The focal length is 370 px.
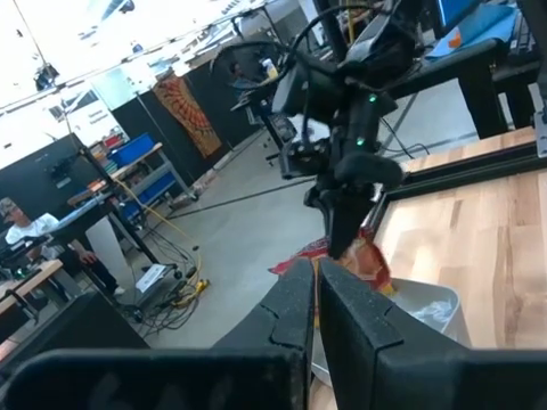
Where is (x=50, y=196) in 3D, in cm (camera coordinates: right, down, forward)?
(-189.2, -7.2, 316.2)

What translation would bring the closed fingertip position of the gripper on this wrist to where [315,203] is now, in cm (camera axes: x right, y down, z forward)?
(4.0, -2.2, 35.8)

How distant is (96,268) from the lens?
11.672ft

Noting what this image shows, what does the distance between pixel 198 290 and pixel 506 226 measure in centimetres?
281.2

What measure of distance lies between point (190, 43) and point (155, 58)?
2.075 ft

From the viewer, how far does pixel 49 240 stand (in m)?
2.999

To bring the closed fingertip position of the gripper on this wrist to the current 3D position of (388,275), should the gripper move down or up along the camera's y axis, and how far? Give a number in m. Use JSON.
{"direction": "down", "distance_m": 0.065}

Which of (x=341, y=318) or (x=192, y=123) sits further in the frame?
(x=192, y=123)

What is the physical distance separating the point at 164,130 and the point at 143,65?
0.972 m

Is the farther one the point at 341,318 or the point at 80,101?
the point at 80,101

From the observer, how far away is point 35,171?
307.0 centimetres

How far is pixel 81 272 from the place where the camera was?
3.323m

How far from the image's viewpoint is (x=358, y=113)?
1.435ft

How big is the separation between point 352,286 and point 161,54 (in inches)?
243.74

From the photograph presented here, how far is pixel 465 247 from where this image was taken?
0.556m

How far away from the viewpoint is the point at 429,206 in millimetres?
703

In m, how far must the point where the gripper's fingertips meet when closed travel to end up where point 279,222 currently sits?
3.431

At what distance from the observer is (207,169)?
6169 millimetres

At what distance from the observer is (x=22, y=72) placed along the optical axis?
14.922ft

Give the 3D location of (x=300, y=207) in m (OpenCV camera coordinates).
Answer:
(0.263, 0.028, 3.581)

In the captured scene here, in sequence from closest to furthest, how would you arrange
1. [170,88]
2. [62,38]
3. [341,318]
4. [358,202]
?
[341,318] < [358,202] < [62,38] < [170,88]

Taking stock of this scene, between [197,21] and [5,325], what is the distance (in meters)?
4.935

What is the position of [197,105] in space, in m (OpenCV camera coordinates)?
(-1.218, -1.610, 6.006)

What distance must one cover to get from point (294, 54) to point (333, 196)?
0.564 ft

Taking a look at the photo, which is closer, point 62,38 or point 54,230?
point 54,230

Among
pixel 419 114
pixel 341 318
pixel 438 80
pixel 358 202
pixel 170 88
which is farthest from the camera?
pixel 170 88

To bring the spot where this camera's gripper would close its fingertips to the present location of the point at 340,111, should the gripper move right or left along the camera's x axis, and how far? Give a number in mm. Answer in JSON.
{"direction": "right", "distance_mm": 68}
